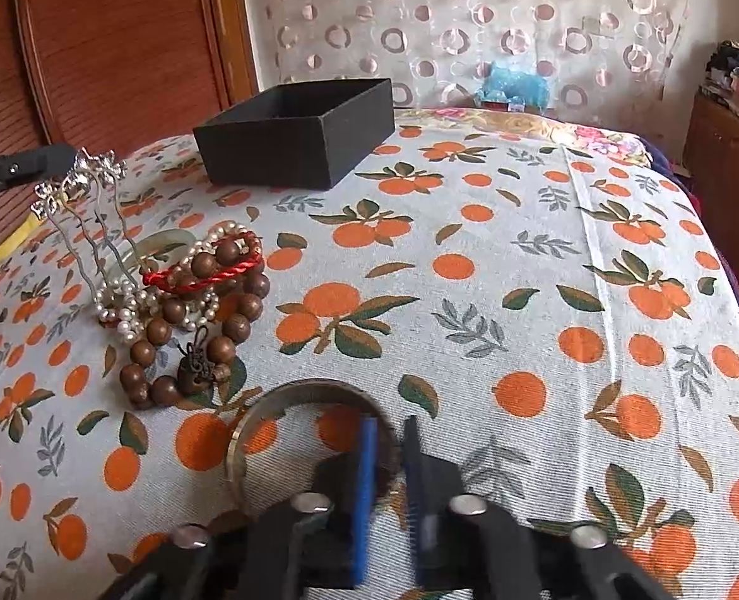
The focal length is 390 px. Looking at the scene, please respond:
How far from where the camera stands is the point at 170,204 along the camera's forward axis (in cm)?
30.2

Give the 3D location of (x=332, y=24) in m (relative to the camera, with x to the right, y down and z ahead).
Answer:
(-0.219, -1.530, 1.751)

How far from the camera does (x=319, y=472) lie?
9.0 centimetres

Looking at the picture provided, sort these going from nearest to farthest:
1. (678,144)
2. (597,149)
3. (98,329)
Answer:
(98,329) < (597,149) < (678,144)

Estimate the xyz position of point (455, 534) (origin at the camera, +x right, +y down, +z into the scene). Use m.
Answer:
(0.017, 0.048, 0.069)

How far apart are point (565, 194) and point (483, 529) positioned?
9.65 inches

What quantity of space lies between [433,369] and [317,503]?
85 millimetres

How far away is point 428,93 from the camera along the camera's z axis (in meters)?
1.89

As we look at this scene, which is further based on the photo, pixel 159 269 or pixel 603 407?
pixel 159 269

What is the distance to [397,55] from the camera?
1.78 metres

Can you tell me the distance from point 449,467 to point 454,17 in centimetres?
212.0

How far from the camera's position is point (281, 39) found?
1.88m

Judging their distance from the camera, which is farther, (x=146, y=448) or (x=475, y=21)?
(x=475, y=21)

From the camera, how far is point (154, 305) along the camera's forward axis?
181 millimetres

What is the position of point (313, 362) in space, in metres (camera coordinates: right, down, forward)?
(-0.023, 0.026, 0.160)

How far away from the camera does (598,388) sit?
5.23 inches

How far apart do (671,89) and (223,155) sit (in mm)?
2126

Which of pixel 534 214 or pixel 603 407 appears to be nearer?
pixel 603 407

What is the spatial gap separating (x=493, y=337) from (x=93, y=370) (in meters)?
0.20

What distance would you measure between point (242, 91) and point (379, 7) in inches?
36.74

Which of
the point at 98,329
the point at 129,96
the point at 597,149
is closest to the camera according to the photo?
the point at 98,329

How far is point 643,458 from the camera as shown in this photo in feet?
0.35

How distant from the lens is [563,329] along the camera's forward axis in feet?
0.52
